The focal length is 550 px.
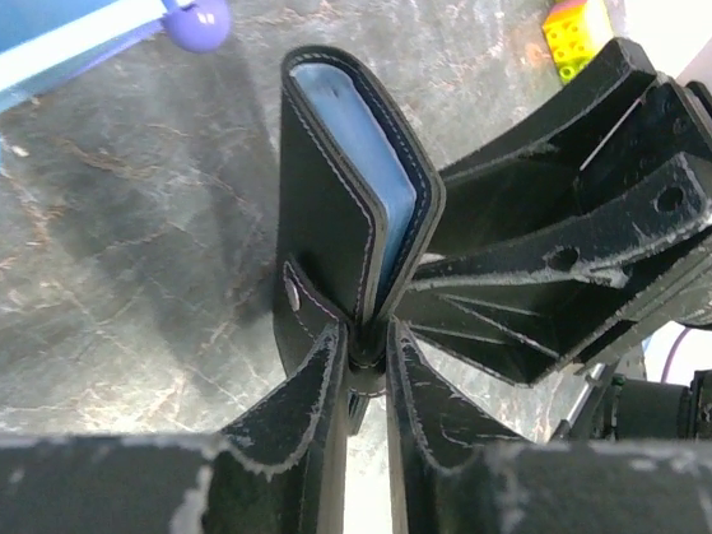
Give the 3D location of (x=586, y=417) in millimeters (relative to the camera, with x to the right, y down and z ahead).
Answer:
(192, 125, 450)

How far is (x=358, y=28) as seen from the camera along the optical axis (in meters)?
0.261

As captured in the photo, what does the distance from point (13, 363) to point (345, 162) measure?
0.363 ft

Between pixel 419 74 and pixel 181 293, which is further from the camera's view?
pixel 419 74

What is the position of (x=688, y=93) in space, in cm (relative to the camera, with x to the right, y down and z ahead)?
(10.4, -5.4, 16.7)

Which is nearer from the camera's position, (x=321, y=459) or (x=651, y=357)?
(x=321, y=459)

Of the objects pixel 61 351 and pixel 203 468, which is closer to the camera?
pixel 203 468

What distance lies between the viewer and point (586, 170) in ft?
0.642

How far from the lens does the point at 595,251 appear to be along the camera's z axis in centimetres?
15.5

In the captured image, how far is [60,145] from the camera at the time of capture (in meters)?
0.165

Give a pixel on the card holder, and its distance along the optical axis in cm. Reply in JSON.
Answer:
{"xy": [316, 212], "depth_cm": 14.0}

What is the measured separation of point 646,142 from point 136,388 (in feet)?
0.598

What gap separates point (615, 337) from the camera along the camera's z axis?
18.3 cm

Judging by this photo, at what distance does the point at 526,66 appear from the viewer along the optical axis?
393 millimetres

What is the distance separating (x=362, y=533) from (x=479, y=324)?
0.102 m

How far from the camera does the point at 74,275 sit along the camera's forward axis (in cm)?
16.8

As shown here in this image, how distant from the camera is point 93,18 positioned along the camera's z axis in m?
0.096

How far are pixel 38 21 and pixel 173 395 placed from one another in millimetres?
119
